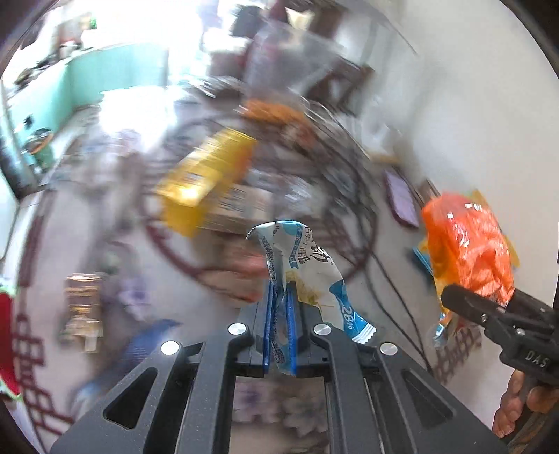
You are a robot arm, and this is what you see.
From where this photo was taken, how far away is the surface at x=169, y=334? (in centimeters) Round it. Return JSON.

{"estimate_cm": 19}

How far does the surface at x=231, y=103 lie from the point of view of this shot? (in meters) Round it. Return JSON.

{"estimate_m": 0.48}

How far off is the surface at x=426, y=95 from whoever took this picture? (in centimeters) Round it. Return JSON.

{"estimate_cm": 42}

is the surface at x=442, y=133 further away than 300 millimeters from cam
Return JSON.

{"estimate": true}

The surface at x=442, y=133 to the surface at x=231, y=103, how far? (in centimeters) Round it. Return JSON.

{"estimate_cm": 58}

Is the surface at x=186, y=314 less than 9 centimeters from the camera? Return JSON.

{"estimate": false}

